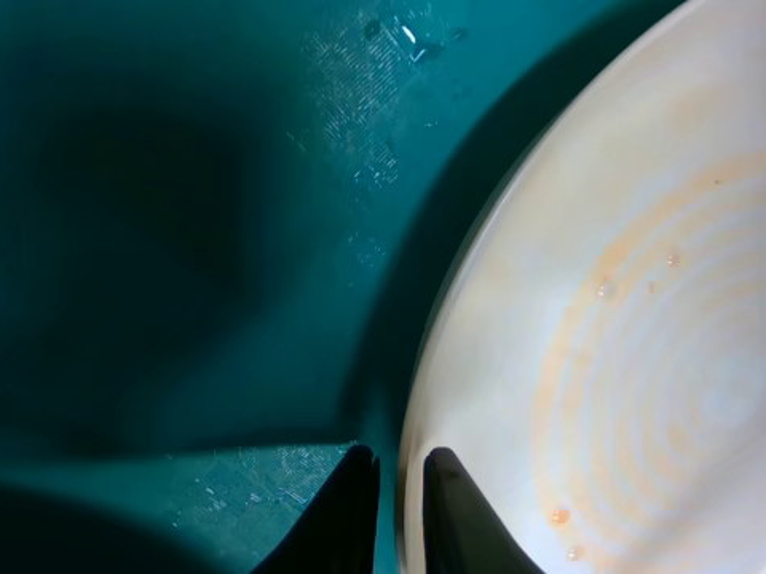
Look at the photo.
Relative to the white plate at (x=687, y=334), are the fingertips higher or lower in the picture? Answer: lower
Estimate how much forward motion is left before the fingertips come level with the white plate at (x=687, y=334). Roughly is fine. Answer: 3 cm
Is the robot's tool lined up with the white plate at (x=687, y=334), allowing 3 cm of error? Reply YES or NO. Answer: NO
